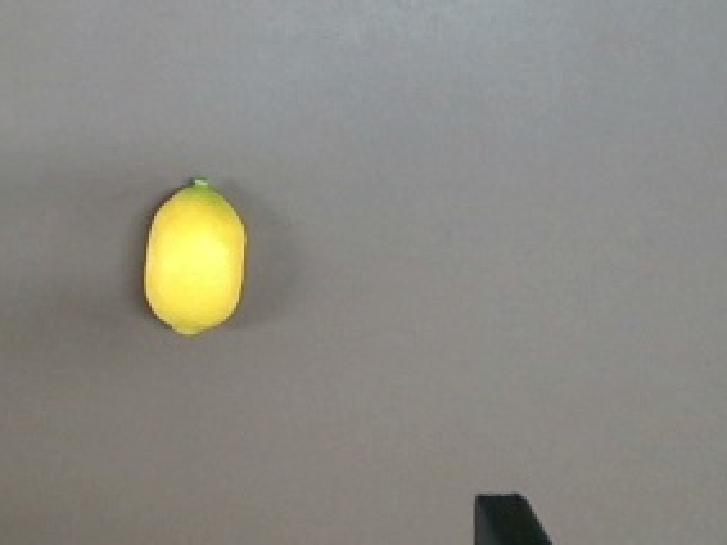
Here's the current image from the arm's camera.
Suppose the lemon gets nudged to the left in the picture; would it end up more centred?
no

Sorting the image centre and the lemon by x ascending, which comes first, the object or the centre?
the object

